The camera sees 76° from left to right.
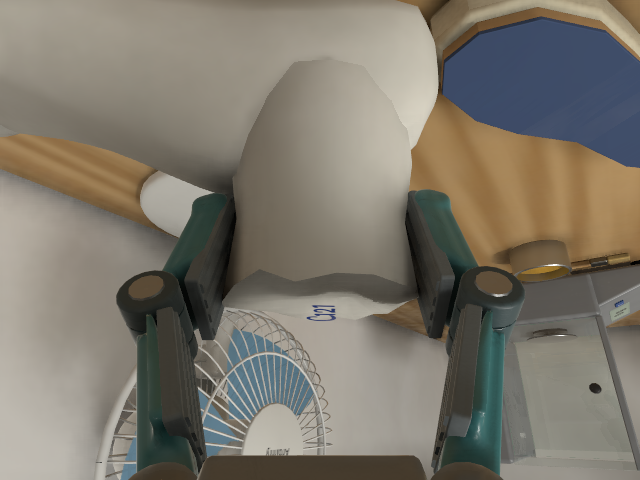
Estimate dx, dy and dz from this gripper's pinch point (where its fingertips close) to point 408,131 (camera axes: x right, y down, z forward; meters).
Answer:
(0.030, -0.037, 0.003)

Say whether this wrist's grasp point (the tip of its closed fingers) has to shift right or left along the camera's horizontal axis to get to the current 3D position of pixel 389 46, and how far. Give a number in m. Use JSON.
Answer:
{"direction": "right", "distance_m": 0.023}

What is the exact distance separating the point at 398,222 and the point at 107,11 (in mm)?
118

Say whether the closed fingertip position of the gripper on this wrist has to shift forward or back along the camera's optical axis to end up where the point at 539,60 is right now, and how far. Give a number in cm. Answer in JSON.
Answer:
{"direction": "forward", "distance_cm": 10.9}

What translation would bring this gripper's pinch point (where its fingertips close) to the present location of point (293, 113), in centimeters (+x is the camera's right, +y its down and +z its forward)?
(-0.8, -3.8, -1.5)

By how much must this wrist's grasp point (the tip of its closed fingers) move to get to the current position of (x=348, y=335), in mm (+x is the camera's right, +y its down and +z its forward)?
(64, 215, 787)

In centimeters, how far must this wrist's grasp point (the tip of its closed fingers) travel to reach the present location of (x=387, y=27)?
7.5

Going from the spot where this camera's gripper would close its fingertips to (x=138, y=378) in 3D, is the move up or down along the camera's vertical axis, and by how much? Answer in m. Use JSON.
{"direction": "down", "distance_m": 0.030}

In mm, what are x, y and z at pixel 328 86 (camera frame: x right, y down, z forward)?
(3, -47, 125)

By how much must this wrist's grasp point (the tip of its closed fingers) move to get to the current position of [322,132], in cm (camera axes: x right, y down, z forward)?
(0.0, -3.1, -1.8)

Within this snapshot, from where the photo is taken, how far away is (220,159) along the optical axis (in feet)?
0.427

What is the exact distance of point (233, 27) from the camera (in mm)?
135

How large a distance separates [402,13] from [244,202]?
8.6 cm

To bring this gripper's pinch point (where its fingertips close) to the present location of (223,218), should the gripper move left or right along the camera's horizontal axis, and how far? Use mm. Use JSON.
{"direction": "left", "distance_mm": 30}

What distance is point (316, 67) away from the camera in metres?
0.129

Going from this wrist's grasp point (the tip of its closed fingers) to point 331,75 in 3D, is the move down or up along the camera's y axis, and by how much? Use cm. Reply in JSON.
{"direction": "up", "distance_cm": 5.1}

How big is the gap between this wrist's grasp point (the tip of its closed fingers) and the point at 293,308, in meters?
0.024

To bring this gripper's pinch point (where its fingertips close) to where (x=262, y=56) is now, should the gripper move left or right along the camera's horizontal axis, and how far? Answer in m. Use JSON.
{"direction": "left", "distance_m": 0.019}

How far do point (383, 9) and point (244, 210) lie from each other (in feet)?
0.275

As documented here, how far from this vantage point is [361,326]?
98.2cm
